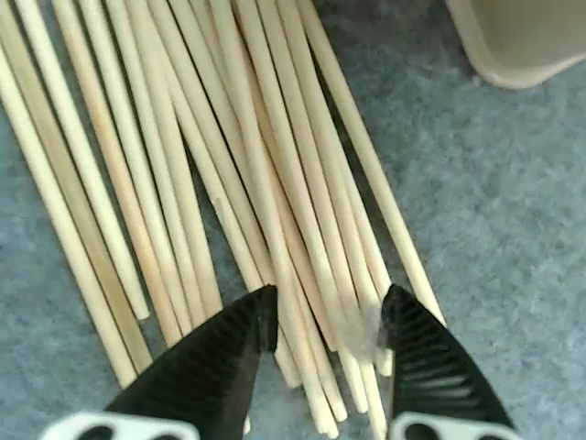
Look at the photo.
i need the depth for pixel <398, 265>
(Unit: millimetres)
145 millimetres

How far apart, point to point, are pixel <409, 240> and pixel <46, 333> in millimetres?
126 millimetres

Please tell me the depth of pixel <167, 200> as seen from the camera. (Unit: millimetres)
132 millimetres

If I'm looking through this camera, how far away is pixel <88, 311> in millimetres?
139 millimetres

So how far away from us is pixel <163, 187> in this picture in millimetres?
131 millimetres

